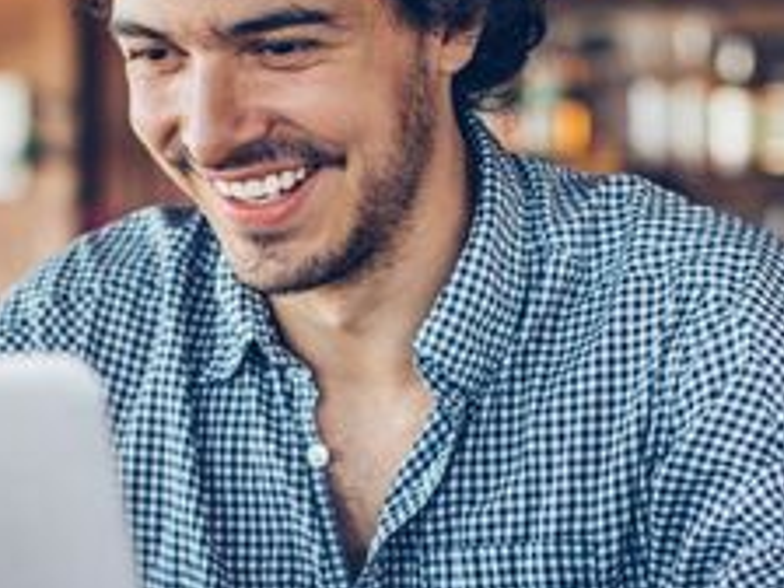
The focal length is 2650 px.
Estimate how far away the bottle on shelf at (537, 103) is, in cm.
548.0
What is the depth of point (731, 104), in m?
5.355
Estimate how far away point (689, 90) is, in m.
5.434
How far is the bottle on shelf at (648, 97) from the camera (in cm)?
548.0
